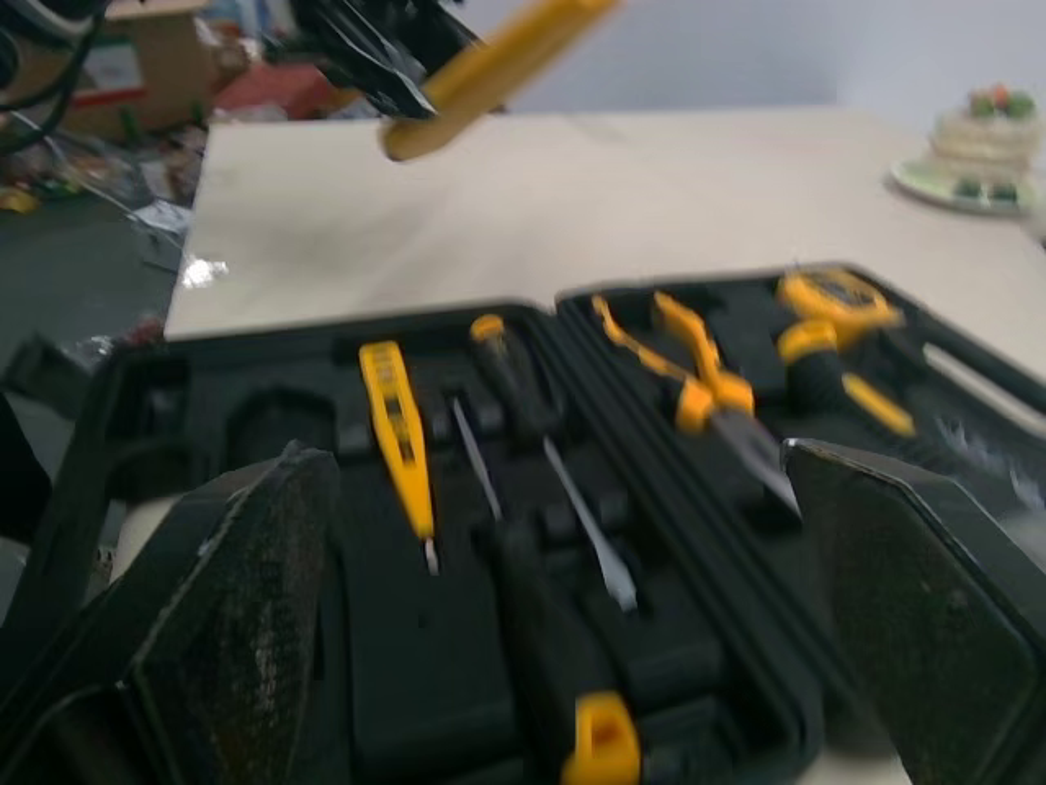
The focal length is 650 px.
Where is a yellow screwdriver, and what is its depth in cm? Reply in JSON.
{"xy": [394, 409], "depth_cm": 25.3}
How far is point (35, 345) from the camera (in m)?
0.230
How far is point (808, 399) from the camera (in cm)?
26.3
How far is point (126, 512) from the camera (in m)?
0.215
